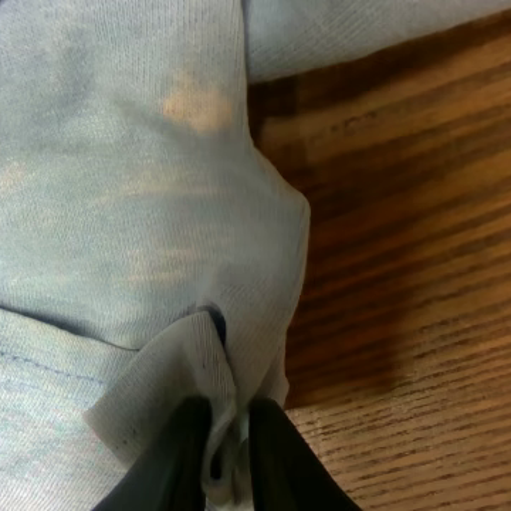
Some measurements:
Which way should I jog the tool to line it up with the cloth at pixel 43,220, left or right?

Left.

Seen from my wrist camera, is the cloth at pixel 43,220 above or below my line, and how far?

Up by 1.5 inches.

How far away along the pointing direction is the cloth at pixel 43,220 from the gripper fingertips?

0.5 inches.

